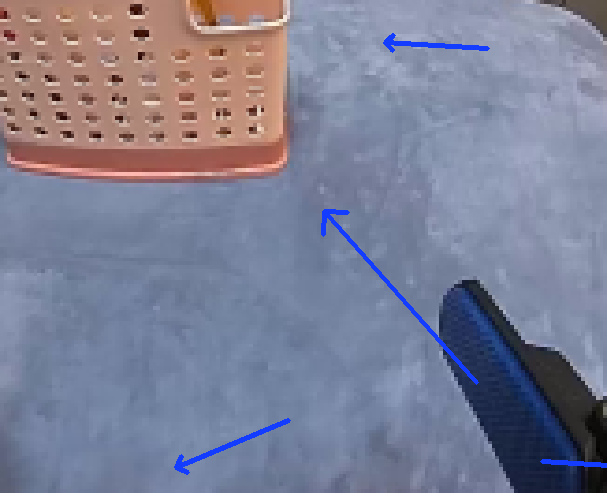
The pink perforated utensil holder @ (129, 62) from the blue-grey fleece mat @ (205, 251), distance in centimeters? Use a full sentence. The pink perforated utensil holder @ (129, 62) and the blue-grey fleece mat @ (205, 251) sit about 11 cm from each other.
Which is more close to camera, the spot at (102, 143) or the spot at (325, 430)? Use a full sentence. From the camera's viewpoint, the closer of the spot at (102, 143) and the spot at (325, 430) is the spot at (325, 430).
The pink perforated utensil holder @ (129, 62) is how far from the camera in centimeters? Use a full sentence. In camera coordinates, the pink perforated utensil holder @ (129, 62) has a depth of 28 cm.
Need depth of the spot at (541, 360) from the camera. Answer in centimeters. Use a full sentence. The z-distance from the camera to the spot at (541, 360) is 10 cm.
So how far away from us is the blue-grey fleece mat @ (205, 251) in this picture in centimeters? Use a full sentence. The distance from the camera to the blue-grey fleece mat @ (205, 251) is 31 cm.
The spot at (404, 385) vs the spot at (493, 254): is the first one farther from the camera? No.
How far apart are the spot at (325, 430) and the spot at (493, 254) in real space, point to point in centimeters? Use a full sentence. Measured point to point, the spot at (325, 430) and the spot at (493, 254) are 14 cm apart.
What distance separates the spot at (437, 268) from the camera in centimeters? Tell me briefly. The spot at (437, 268) sits 31 cm from the camera.
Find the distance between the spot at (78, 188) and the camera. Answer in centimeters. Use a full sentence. Relative to the camera, the spot at (78, 188) sits at a depth of 34 cm.
